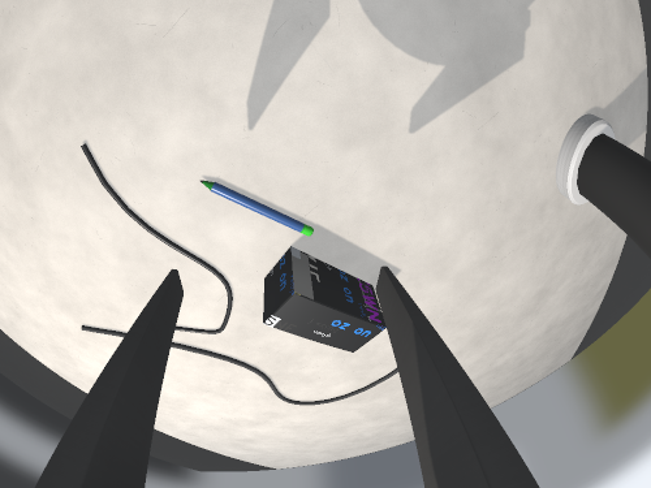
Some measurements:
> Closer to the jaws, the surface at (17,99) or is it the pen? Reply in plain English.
The pen.
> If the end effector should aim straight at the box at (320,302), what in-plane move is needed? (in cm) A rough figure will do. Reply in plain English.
Just 3cm to the right and 6cm down.
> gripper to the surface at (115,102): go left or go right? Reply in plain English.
The surface at (115,102)? left.
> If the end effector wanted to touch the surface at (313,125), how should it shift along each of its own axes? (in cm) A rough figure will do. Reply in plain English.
Estimate: 2cm to the right, 5cm up and 9cm forward.
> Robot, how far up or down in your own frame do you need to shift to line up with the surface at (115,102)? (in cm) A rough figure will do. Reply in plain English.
Move 7cm up.
